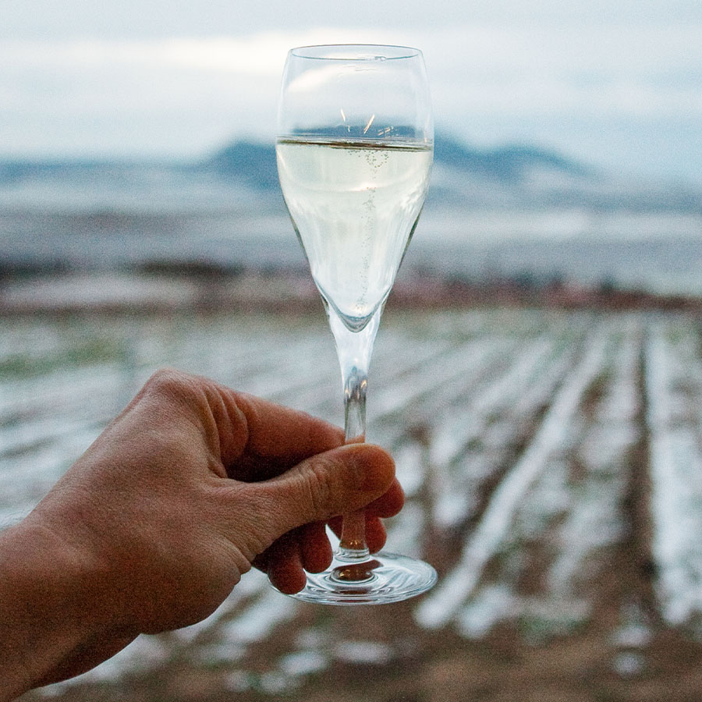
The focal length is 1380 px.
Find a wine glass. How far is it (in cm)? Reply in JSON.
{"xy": [354, 239], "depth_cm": 50.8}
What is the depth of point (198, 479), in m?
0.51
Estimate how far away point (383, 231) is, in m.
0.51
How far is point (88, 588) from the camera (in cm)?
47.9
